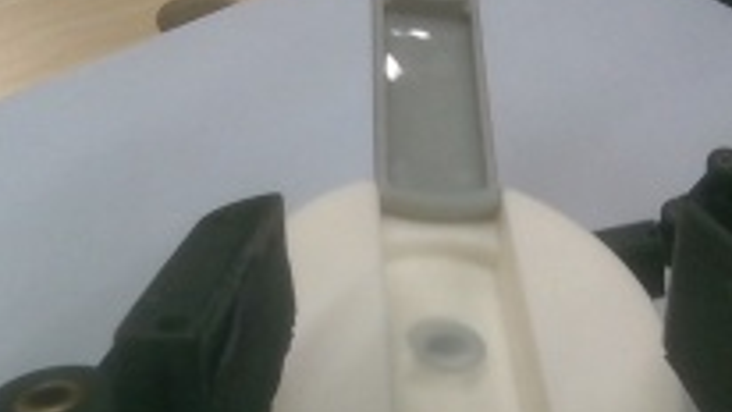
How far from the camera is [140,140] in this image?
1.017 feet

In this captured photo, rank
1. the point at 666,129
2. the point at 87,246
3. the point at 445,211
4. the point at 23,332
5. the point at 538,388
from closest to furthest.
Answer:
the point at 538,388 → the point at 445,211 → the point at 23,332 → the point at 87,246 → the point at 666,129

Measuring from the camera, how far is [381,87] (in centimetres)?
16.4

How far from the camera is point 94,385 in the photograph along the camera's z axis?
0.231ft

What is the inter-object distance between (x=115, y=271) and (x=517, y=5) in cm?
27.0

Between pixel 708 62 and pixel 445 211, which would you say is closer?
pixel 445 211

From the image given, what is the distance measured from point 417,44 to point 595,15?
29.5cm

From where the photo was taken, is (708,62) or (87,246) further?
(708,62)

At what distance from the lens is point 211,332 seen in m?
0.073

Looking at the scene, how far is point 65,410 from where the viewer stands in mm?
67

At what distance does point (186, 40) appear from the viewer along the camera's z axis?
359 mm

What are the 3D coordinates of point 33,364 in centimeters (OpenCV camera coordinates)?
(-10.1, 4.8, 23.8)

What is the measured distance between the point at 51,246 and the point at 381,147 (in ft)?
0.533

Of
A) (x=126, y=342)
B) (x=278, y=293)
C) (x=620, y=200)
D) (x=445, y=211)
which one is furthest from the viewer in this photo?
(x=620, y=200)

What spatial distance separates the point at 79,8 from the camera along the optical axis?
39.8 centimetres

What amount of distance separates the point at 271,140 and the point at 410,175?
177 millimetres

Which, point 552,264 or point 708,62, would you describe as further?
point 708,62

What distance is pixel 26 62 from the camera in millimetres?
365

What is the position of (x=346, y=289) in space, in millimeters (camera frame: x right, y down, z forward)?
(-3, 14, 132)

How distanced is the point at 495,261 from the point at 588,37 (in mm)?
305

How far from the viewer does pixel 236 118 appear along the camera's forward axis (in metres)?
0.328

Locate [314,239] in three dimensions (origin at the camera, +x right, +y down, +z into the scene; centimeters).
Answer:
(-0.9, 0.6, 13.9)
